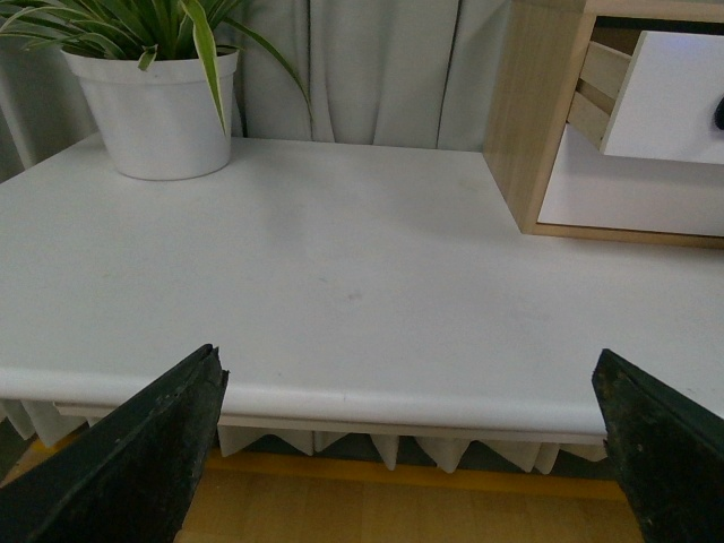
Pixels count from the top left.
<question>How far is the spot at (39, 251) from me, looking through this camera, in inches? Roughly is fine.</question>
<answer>16 in</answer>
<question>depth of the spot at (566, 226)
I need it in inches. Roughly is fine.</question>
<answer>18 in</answer>
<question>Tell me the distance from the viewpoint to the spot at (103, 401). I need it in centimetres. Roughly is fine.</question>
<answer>28 cm</answer>
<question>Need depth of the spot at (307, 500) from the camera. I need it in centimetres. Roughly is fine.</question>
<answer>99 cm</answer>
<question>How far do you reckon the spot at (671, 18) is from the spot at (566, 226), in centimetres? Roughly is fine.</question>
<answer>19 cm</answer>
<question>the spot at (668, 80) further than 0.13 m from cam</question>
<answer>yes</answer>
